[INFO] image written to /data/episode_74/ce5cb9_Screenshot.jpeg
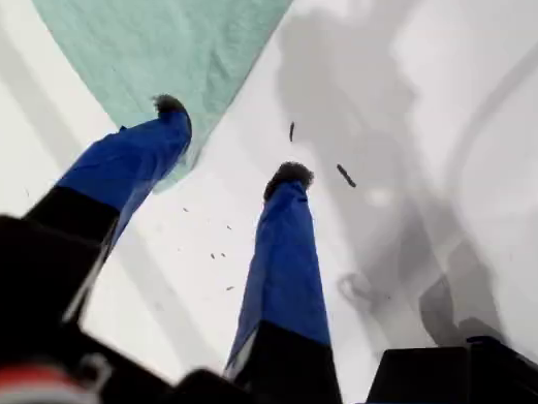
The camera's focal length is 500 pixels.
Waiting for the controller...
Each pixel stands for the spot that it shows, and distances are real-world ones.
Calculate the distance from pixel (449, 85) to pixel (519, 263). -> approx 9.6 cm
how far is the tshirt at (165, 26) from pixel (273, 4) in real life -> Straight line: 7.2 cm.
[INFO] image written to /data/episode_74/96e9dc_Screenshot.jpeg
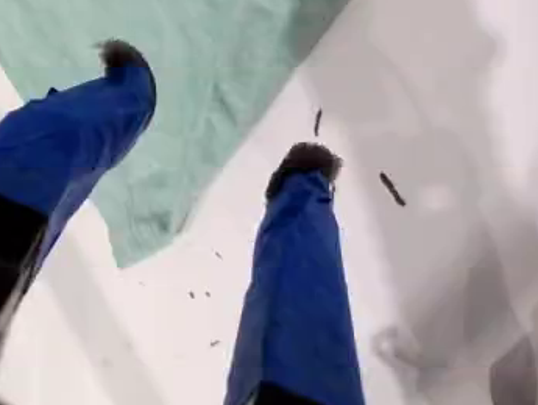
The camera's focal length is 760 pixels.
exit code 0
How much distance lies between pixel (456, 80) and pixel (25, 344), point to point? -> roughly 26.7 cm
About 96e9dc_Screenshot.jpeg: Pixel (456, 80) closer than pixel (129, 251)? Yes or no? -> yes
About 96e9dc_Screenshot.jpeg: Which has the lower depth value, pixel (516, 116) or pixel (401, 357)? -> Pretty sure it's pixel (516, 116).
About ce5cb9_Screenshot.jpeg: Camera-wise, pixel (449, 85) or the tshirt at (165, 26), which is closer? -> The closer one is pixel (449, 85).
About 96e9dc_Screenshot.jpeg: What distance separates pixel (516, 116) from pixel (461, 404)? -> Looks like 12.0 cm.
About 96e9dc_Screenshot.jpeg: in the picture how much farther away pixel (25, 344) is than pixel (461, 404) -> Just about 9.7 cm.
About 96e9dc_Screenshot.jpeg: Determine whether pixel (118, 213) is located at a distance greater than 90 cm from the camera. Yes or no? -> no
